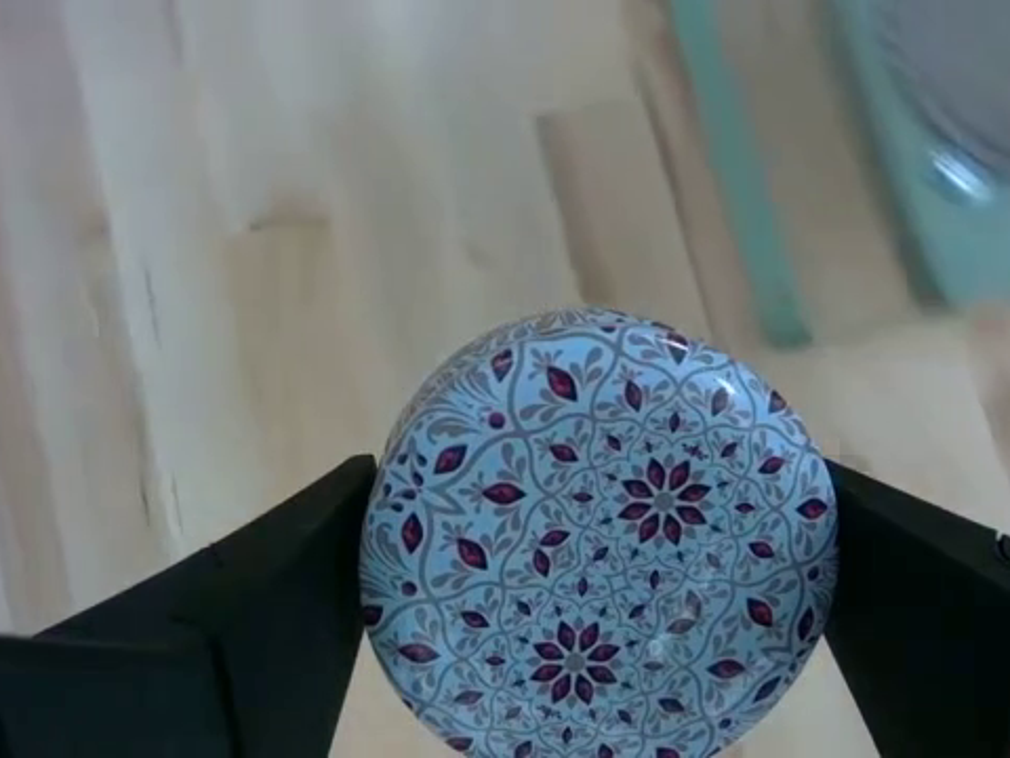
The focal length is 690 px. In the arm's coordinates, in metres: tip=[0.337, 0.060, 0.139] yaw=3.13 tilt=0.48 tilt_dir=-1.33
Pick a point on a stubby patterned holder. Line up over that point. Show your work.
Stubby patterned holder: at (600, 554)
Going straight down, the gripper lands at: (600, 492)
Gap right in the picture ≈ 0.001 m
Gap up in the picture ≈ -0.006 m
Picture right, in the arm's axes = (cos(yaw), sin(yaw)) = (cos(3.13), sin(3.13)) = (-1.000, 0.012)
Picture up, in the arm's axes = (-sin(yaw), cos(yaw)) = (-0.012, -1.000)
Move = gap right × picture right + gap up × picture up = 0.001 × (-1.000, 0.012) + (-0.006) × (-0.012, -1.000) = (-0.001, 0.006) m
Goal = tip + move = (0.337, 0.060) + (-0.001, 0.006) = (0.336, 0.066) m
Distance to move = √((-0.001)² + 0.006²) = 0.006 m
Lined up to begin with (within 0.02 m)? 0.006 < 0.02, so yes
